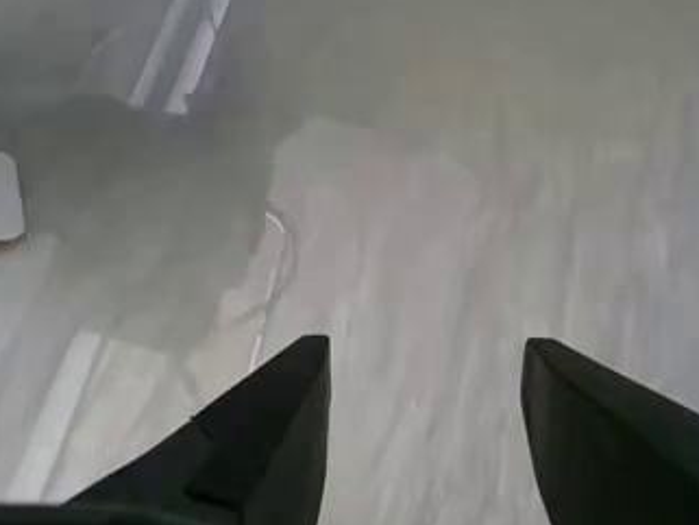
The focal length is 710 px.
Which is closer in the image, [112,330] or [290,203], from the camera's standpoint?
[112,330]

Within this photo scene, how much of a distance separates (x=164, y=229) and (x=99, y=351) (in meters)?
0.045

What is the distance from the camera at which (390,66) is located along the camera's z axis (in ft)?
0.912

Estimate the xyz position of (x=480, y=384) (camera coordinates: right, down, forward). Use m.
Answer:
(0.038, 0.036, 0.210)

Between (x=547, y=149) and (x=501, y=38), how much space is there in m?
0.062

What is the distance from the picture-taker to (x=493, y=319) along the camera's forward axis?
222 millimetres

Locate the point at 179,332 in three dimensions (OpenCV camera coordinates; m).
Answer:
(-0.049, 0.020, 0.204)

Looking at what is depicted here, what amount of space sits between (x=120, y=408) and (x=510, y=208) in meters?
0.144

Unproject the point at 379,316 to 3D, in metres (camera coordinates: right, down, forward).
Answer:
(0.009, 0.017, 0.217)

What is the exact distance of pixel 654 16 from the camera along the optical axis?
0.321 m

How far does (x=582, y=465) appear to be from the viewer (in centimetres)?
8.1

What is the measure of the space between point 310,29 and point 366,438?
16.9 cm

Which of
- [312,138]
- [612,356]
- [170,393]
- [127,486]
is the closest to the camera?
[127,486]

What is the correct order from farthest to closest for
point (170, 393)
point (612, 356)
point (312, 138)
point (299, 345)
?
point (312, 138), point (612, 356), point (170, 393), point (299, 345)

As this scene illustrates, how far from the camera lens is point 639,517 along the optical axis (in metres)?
0.069

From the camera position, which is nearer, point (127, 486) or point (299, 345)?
point (127, 486)

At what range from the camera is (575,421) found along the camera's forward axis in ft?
0.270

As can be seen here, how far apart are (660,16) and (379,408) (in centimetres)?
23.7

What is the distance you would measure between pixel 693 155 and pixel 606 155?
0.037 m

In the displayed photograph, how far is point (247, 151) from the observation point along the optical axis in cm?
24.5

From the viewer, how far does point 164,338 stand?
0.202 metres

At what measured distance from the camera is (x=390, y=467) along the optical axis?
0.192m

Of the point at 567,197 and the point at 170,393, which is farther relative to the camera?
the point at 567,197
